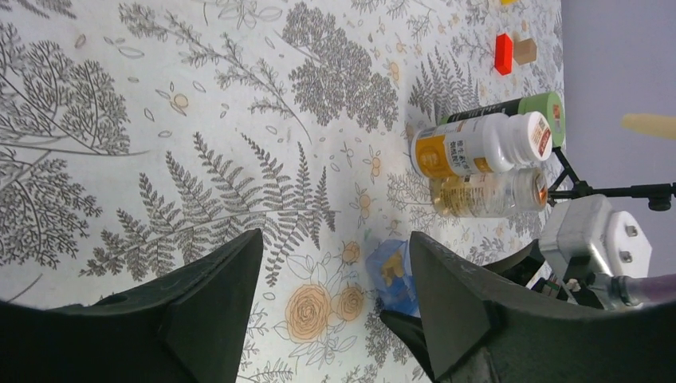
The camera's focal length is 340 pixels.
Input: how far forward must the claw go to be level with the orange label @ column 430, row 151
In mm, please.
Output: 150 mm
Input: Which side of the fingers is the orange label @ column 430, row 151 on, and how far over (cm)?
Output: Right: 8.5 cm
